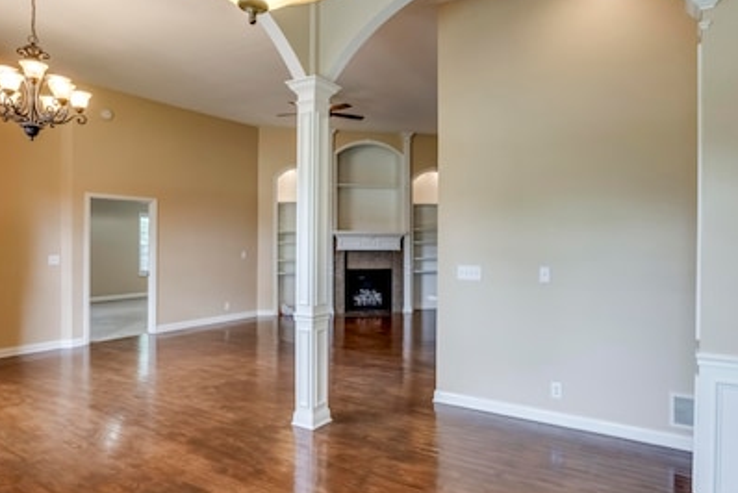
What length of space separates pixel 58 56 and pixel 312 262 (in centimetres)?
434

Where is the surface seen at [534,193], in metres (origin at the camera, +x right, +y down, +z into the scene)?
(1.35, -0.43, 3.82)

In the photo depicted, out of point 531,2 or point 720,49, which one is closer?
point 720,49

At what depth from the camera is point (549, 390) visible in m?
3.80

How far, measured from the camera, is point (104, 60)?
570cm

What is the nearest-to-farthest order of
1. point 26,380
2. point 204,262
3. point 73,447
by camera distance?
point 73,447 → point 26,380 → point 204,262

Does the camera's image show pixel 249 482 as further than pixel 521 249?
No

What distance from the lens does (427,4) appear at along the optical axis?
13.9ft

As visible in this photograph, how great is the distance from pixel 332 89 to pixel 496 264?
76.7 inches

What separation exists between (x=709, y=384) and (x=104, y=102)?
24.6 feet

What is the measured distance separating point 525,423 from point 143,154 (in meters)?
6.41

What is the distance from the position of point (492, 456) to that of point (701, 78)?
258 centimetres

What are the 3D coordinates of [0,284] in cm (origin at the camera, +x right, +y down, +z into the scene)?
(-440, 44, 602)

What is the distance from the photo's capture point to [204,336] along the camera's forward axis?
24.1ft

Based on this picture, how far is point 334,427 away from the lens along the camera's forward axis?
150 inches

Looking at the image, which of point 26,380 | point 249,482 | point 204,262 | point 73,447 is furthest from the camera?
point 204,262

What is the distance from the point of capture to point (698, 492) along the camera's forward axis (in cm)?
240

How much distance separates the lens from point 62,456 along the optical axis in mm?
3411

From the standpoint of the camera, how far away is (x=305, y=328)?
3.70 m

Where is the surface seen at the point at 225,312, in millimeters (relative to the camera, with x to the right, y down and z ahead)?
(-2483, 1133, 8598)

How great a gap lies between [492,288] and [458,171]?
1.05 m

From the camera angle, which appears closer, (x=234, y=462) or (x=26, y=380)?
(x=234, y=462)

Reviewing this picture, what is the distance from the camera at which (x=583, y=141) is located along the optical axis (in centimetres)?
360
